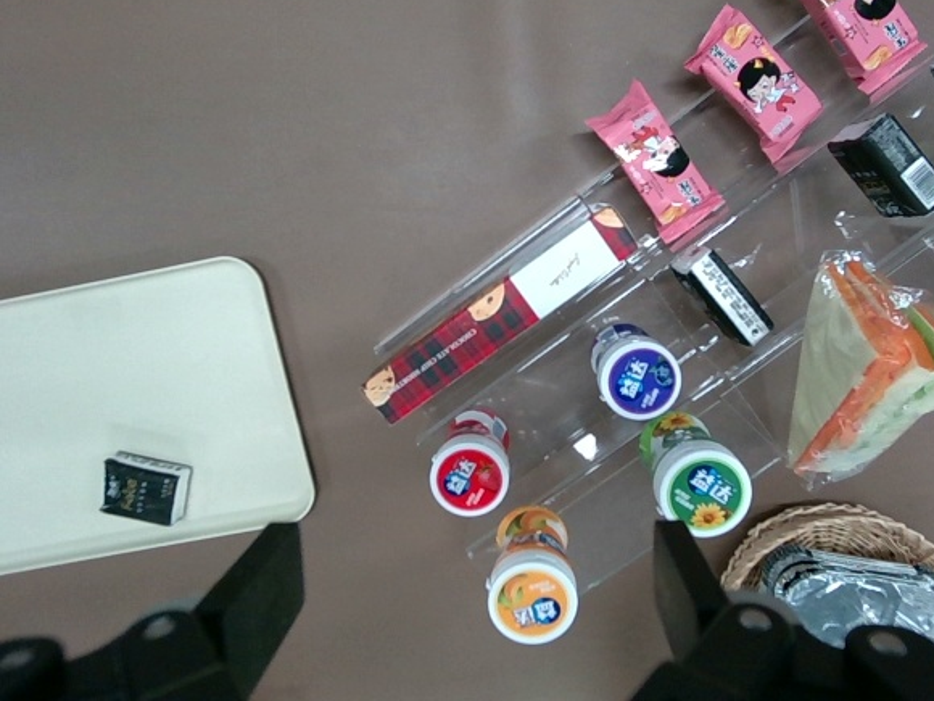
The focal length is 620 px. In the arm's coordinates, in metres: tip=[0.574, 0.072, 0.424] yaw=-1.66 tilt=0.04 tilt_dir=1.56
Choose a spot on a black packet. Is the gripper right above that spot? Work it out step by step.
Black packet: pixel (878, 153)
Where the gripper would land: (527, 329)
Error right in the image: about 0.244 m
Error up in the image: about 0.121 m
Image right, in the arm's axes = (cos(yaw), sin(yaw)) = (cos(-1.66), sin(-1.66)) = (-0.089, -0.996)
Image up, in the arm's axes = (-sin(yaw), cos(yaw)) = (0.996, -0.089)
Move = error right * image right + error up * image up = 0.244 * (-0.089, -0.996) + 0.121 * (0.996, -0.089) = (0.099, -0.254) m
Goal = tip + move = (0.574, 0.072) + (0.099, -0.254) = (0.673, -0.182) m
Length of the move = sqrt(0.099^2 + (-0.254)^2) = 0.273 m
Lined up (within 0.02 m)? 0.273 >= 0.02, so no
